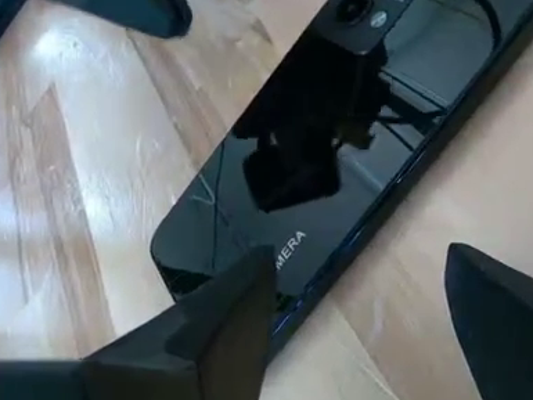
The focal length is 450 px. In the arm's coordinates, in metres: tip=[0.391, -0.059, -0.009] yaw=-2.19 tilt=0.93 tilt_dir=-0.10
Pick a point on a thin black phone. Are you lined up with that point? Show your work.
Thin black phone: pixel (438, 8)
Where the gripper would land if it went straight down: (412, 285)
Gap right in the image ≈ 0.022 m
Gap up in the image ≈ 0.087 m
Image right, in the arm's axes = (cos(yaw), sin(yaw)) = (cos(-2.19), sin(-2.19)) = (-0.580, -0.814)
Image up, in the arm's axes = (-sin(yaw), cos(yaw)) = (0.814, -0.580)
Move = gap right × image right + gap up × image up = 0.022 × (-0.580, -0.814) + 0.087 × (0.814, -0.580) = (0.058, -0.068) m
New position = tip + move = (0.391, -0.059) + (0.058, -0.068) = (0.449, -0.127) m
Distance to move = √(0.058² + (-0.068)²) = 0.089 m
Lined up (within 0.02 m)? 0.089 ≥ 0.02, so no
